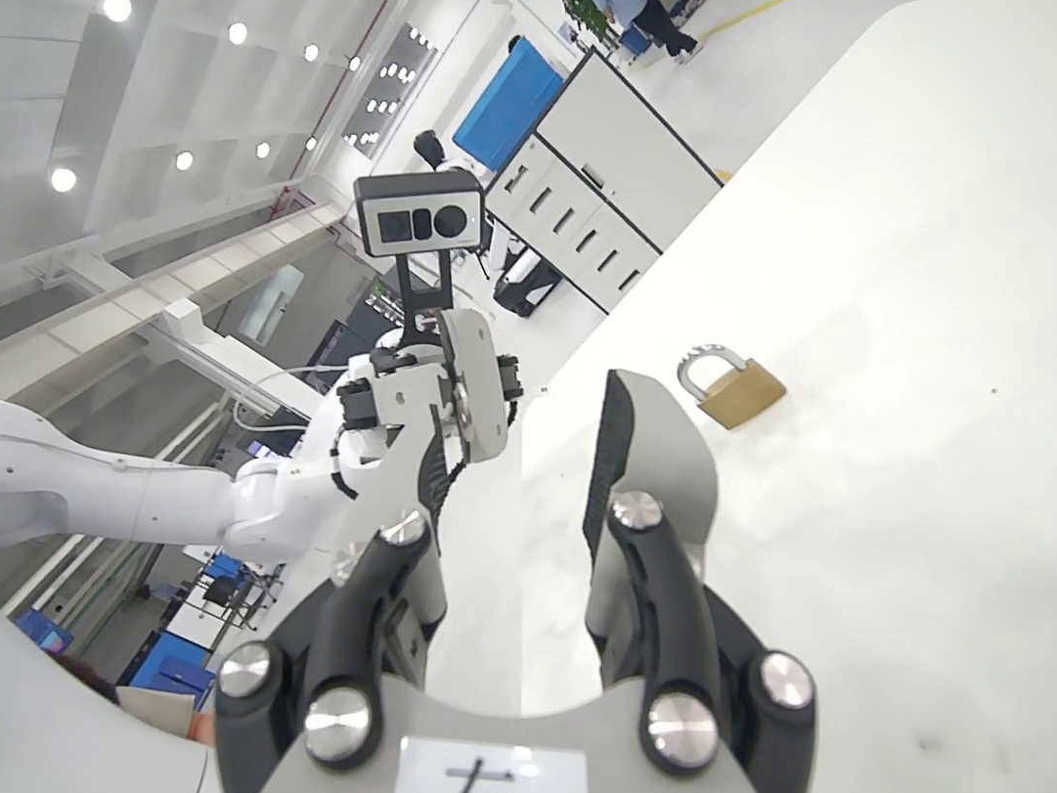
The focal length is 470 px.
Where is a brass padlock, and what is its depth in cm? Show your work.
Pixel: (748, 389)
Edge pixels: (706, 412), (745, 361)
Size in pixels = sqrt((745 - 706)**2 + (412 - 361)**2) = 64 px
Real size ~ 3.9 cm
Depth = focal length * real size / size in pixels = 470 * 3.9 / 64 = 28.6 cm
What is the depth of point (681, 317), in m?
0.450
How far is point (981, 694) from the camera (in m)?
0.138
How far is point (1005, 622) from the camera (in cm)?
14.4
